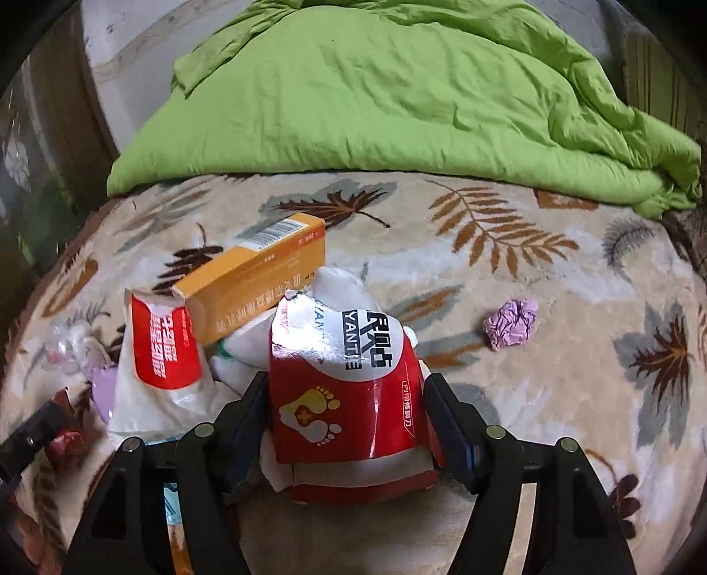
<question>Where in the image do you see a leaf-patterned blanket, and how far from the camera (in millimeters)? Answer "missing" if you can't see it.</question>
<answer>(552, 398), 118 millimetres</answer>
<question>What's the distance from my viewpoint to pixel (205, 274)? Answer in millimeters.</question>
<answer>125 millimetres</answer>
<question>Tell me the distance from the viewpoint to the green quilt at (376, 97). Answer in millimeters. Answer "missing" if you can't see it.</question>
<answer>308 millimetres</answer>
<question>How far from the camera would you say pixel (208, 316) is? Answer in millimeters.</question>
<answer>126 millimetres</answer>
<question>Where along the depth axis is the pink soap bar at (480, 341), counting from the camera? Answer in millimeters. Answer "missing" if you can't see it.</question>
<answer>missing</answer>
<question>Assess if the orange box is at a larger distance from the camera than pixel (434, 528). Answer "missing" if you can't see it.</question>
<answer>yes</answer>
